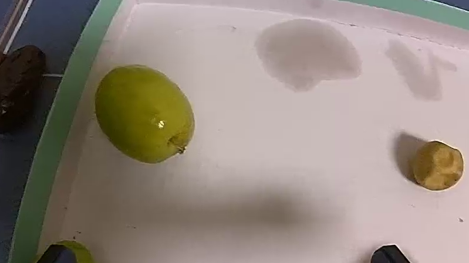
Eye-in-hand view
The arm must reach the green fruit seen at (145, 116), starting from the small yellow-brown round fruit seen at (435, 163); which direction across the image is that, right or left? Left
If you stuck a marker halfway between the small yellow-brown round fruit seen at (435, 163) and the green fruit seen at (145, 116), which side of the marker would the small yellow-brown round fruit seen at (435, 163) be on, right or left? Right
